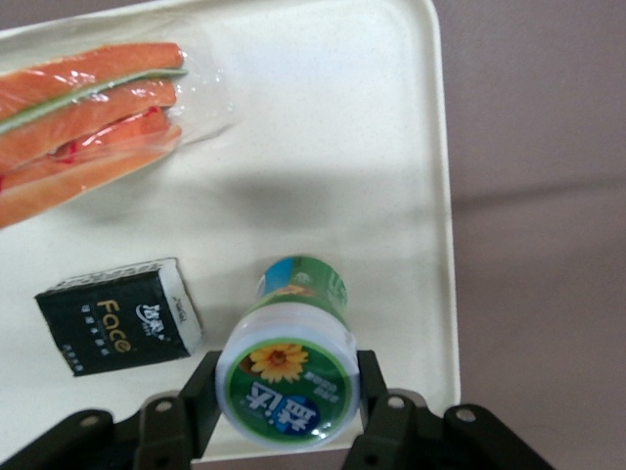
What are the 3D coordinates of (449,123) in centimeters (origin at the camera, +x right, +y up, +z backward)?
(6.8, 5.7, -19.2)

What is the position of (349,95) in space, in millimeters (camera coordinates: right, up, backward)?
(16, 70, -188)

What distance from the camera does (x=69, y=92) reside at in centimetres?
13.3

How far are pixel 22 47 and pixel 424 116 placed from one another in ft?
0.652

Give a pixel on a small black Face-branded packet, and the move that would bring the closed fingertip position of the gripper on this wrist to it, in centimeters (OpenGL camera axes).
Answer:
[118,314], offset (-9.5, 1.1, -4.3)

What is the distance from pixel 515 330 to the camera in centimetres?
22.6

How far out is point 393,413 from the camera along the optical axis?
0.099 metres

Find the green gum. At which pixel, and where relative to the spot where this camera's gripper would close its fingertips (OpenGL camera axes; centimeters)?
(287, 377), offset (-0.1, 0.2, 1.9)

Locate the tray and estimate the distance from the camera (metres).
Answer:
(372, 196), 0.203 metres

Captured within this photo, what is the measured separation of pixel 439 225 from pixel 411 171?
0.111ft

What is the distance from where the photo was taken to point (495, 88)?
18.6 cm

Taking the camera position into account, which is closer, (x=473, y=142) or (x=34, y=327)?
(x=473, y=142)

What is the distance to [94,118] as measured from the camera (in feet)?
0.473

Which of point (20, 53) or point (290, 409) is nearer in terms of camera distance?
point (290, 409)

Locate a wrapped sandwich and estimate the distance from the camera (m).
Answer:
(94, 117), 0.144 m

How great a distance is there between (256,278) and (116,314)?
76 millimetres

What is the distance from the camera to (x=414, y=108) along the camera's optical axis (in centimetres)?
18.8

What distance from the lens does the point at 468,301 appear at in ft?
0.726

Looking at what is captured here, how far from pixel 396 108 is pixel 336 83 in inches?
1.27

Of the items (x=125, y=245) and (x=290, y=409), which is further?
(x=125, y=245)

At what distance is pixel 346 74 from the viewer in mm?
185
